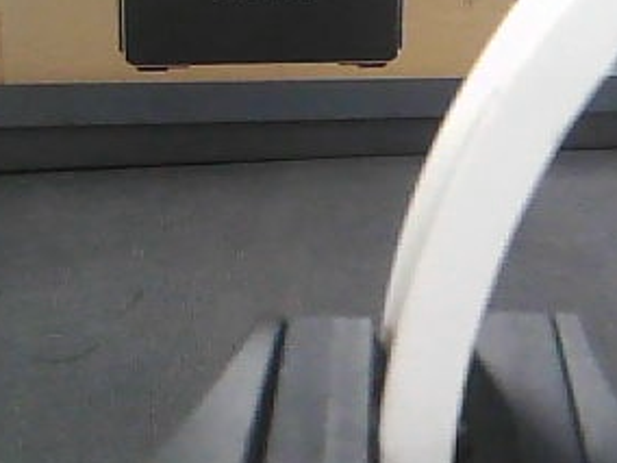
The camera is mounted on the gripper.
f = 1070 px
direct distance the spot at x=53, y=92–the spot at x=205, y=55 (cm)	12.6
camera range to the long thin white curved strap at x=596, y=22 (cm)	8.8
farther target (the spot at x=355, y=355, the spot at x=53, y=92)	spot at x=53, y=92
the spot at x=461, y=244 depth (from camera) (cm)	9.3
